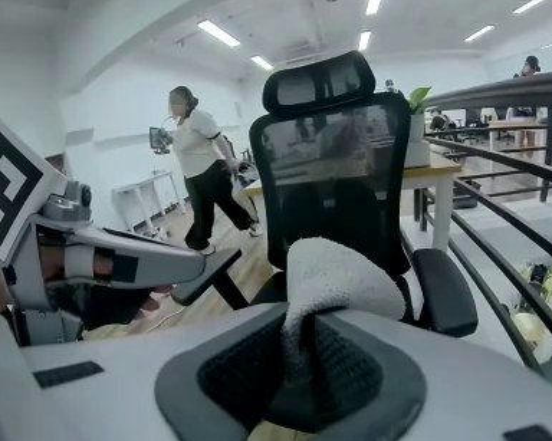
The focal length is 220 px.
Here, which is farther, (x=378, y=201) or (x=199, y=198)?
(x=199, y=198)

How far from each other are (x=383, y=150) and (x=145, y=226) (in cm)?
367.0

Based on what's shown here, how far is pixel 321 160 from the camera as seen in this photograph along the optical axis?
2.084 feet

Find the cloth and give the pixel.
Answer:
(335, 272)

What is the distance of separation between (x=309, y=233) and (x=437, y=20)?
19.179 ft

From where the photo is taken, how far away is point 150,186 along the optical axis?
348.5cm

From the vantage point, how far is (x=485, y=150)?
1.744ft

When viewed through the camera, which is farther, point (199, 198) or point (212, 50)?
point (212, 50)

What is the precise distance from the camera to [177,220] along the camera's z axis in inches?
131.31

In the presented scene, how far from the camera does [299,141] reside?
65.7 centimetres

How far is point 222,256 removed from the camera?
25.06 inches

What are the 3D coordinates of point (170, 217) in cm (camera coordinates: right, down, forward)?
(-179.4, -2.5, 355.7)

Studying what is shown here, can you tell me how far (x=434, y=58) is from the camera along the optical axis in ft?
11.637

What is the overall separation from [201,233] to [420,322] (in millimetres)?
2063

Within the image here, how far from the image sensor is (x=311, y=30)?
12.694ft

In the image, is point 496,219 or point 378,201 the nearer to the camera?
point 378,201

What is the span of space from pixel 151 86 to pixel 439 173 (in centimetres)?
438.4

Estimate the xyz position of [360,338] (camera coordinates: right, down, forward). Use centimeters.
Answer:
(3.0, 4.5, 7.4)
